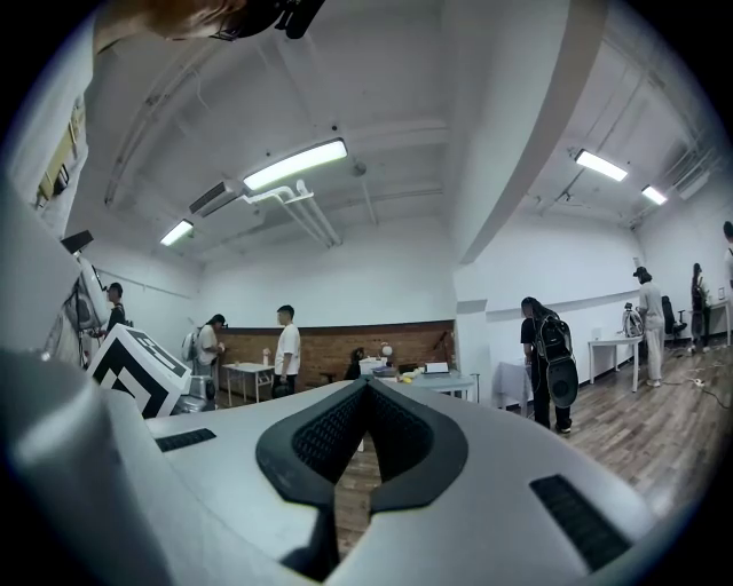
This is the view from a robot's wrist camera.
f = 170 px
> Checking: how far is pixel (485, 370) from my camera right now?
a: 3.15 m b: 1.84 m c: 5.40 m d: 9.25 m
b: 1.84 m
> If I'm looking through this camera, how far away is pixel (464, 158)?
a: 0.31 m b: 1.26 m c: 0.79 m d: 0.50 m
b: 1.26 m
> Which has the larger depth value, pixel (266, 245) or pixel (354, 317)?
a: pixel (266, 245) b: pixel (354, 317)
a: pixel (266, 245)
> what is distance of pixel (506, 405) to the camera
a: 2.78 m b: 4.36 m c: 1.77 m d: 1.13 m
c: 1.77 m
